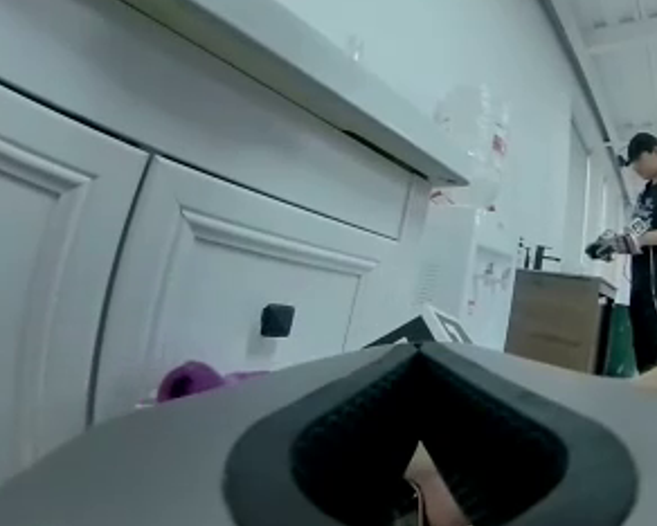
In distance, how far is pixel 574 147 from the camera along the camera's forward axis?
111.26 inches

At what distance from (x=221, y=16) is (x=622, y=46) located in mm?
3121

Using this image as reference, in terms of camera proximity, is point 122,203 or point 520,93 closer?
point 122,203

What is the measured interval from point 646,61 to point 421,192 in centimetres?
340.5

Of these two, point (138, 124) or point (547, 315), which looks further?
point (547, 315)

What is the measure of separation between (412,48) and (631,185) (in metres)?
5.304

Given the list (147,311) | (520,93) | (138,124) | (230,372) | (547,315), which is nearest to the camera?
(138,124)

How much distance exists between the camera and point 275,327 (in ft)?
1.061

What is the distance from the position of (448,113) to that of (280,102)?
92.3cm

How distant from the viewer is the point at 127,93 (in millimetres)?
222

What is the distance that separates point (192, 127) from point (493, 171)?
0.977 metres

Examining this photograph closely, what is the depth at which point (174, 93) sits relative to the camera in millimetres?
242

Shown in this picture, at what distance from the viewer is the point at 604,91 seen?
7.986 ft

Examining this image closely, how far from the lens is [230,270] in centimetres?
30.0

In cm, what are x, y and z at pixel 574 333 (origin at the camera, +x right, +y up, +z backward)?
(105.1, -36.8, -126.5)

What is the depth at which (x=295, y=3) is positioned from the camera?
730 mm

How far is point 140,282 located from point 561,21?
2944mm

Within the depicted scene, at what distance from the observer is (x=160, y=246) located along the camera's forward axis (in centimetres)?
26.0

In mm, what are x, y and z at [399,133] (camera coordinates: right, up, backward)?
(70, 133, -327)

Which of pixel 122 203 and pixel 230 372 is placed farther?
pixel 230 372

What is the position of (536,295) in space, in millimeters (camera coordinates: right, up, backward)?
(943, -191, -1400)

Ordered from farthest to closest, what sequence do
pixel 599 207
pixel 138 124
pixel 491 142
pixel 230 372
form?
pixel 599 207
pixel 491 142
pixel 230 372
pixel 138 124

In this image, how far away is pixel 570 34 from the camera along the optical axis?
177.8cm
